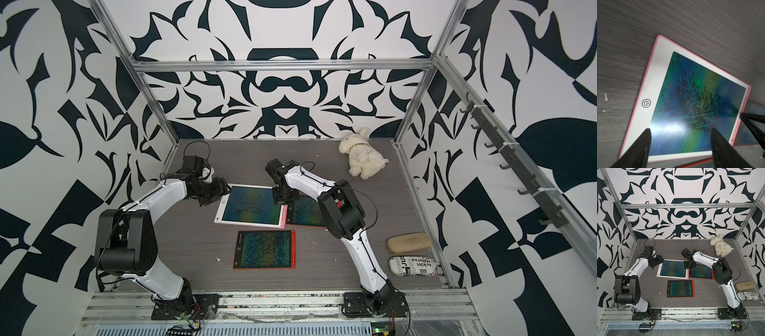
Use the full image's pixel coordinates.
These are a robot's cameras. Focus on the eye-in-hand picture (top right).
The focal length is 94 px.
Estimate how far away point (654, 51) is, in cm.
13.6
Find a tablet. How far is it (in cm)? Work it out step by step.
Location: (694, 101)
Edges: (673, 159), (705, 59)
Size in pixels = √((705 − 673)² + (159 − 59)²) = 105 px
Physical size ≈ 19.0 cm
Distance = focal length × physical size / size in pixels = 94 × 19.0 / 105 = 17.0 cm
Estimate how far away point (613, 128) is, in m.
0.129
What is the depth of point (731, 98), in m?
0.235
